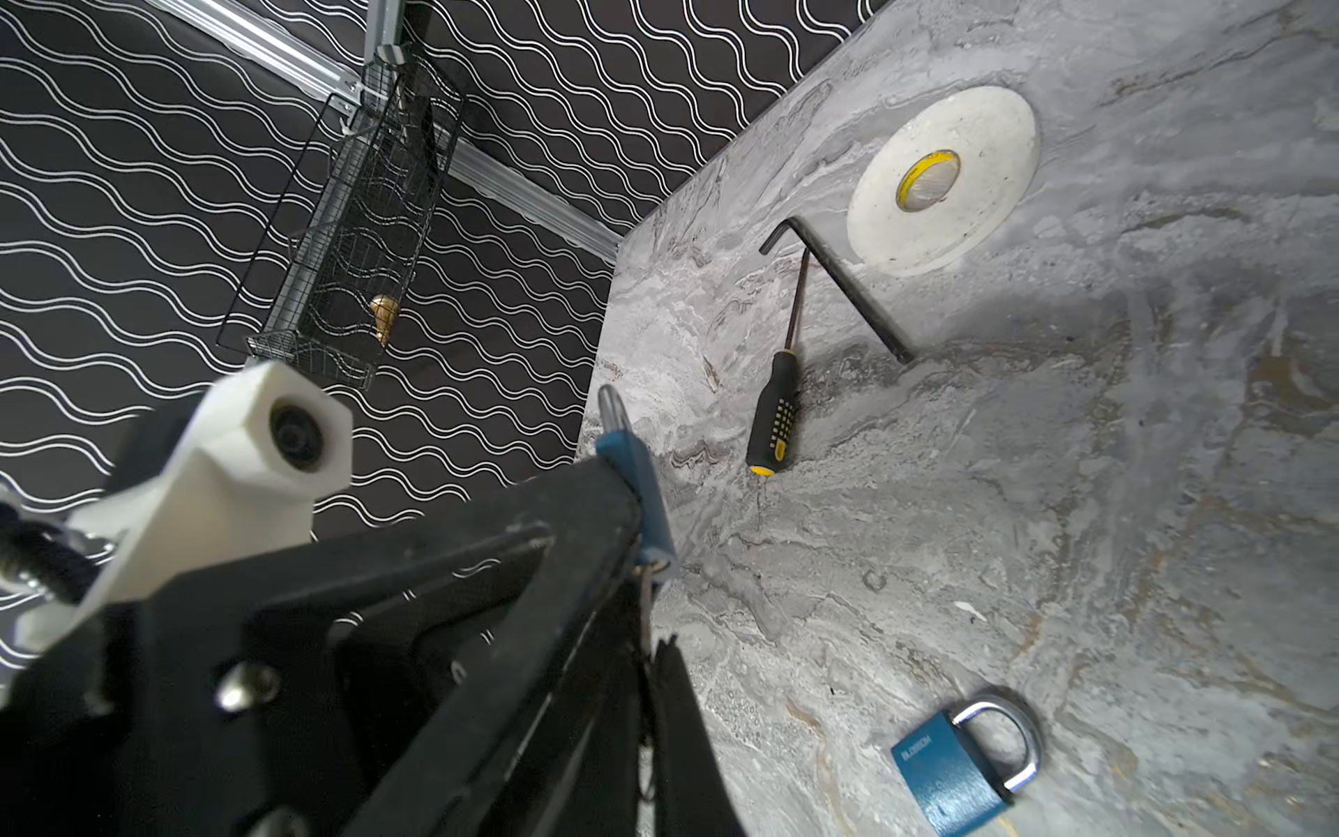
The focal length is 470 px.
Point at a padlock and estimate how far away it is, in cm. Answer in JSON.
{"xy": [955, 782], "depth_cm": 20.7}
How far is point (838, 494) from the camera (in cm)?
31.3
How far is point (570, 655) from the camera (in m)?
0.077
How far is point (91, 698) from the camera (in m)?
0.065
